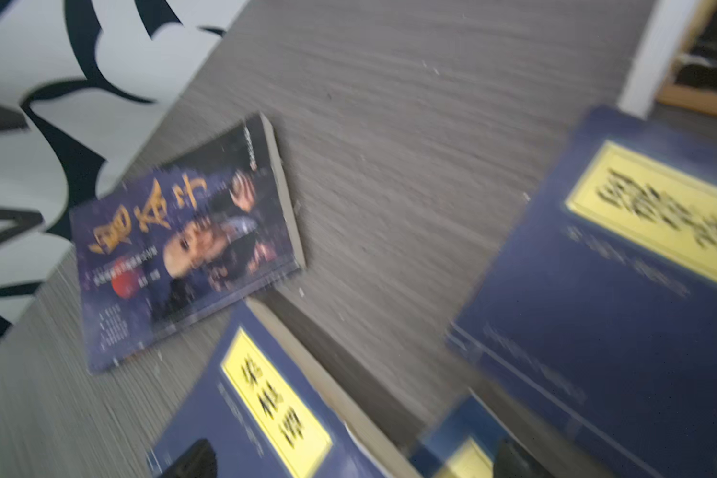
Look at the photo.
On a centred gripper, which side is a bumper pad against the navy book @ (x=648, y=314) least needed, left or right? left
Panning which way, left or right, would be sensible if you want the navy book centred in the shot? right
